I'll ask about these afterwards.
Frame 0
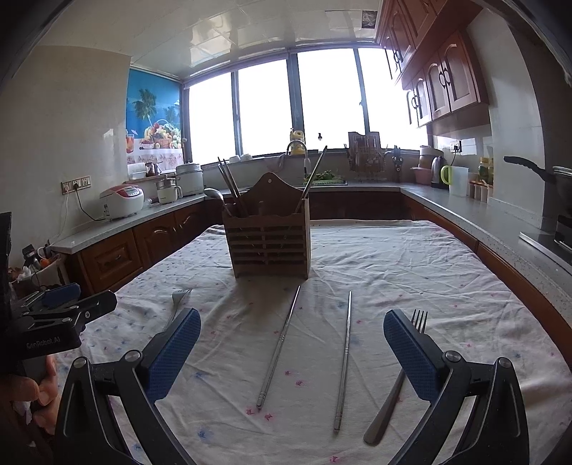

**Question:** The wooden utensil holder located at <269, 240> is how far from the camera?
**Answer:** About 37 cm

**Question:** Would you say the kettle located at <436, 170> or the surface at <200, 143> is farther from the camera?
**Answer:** The surface at <200, 143>

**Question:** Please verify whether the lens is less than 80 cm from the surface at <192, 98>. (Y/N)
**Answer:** N

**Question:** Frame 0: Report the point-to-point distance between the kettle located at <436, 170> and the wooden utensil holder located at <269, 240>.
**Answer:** About 140 cm

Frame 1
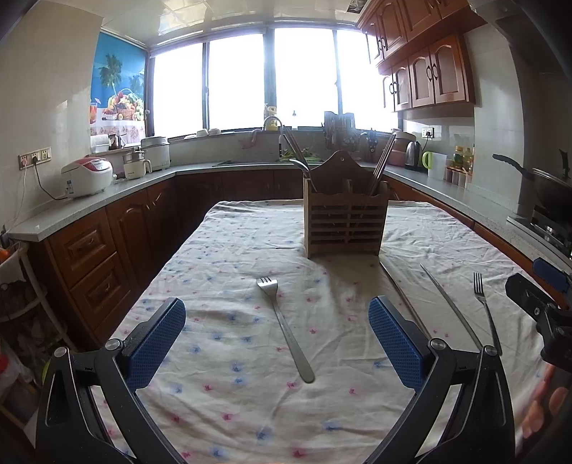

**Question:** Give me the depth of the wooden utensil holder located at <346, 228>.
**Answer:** About 37 cm

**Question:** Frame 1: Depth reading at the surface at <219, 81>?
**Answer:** About 178 cm

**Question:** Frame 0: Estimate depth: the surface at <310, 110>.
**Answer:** About 185 cm

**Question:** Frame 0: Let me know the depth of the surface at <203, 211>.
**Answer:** About 160 cm

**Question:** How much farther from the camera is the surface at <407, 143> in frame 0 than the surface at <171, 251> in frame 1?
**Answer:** 31 cm

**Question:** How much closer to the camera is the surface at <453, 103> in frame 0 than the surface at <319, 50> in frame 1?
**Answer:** 91 cm

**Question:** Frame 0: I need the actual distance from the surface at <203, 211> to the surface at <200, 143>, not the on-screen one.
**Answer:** About 118 cm

